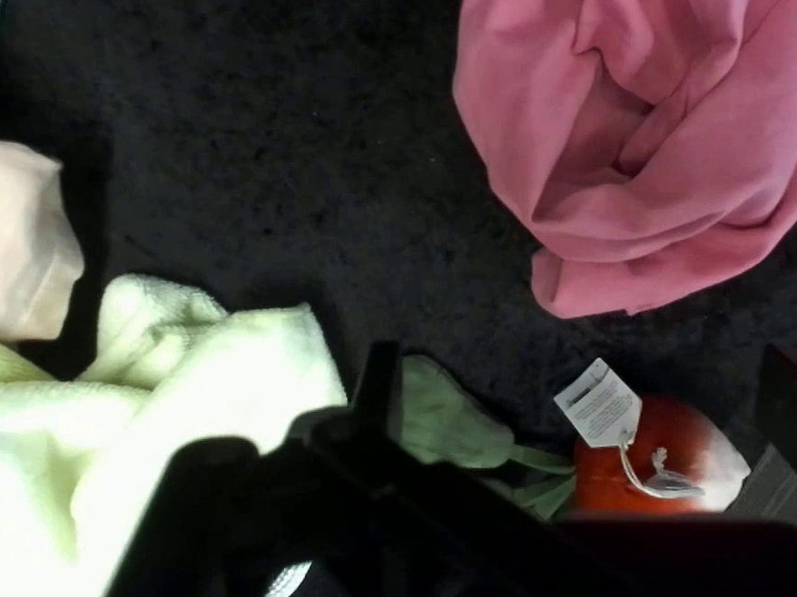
<question>Would lifting the pink cloth near (711, 85) straight up in the picture leave it on the right side of the image?</question>
<answer>yes</answer>
<question>Imagine arms parked at each side of the frame. Which arm, left or right, would need to stretch more to reach the pink cloth near (711, 85)?</question>
<answer>left</answer>
